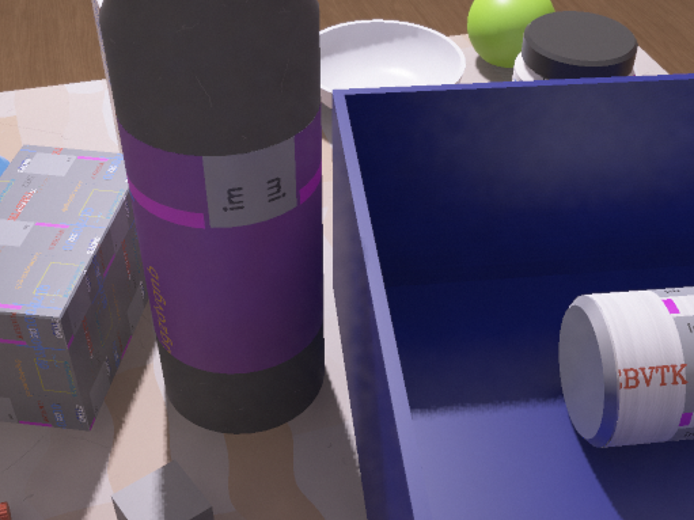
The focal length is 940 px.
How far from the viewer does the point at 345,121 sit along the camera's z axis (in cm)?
40.0

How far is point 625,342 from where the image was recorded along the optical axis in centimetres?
37.6

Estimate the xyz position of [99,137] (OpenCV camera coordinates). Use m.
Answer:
(-0.156, -0.077, 0.605)

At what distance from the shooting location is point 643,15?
248.8cm

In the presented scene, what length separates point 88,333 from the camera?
16.21 inches

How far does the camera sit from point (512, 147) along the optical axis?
0.445 metres

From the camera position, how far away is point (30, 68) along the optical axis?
2236 millimetres

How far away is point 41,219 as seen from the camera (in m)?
0.427

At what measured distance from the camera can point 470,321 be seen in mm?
476

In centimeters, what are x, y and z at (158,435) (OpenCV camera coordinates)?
(-8.4, 7.8, 42.4)

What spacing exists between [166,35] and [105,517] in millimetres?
203

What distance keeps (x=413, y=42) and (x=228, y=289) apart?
0.349 m

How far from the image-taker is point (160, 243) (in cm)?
36.2

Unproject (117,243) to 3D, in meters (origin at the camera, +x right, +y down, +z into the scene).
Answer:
(-0.105, -0.007, 0.436)
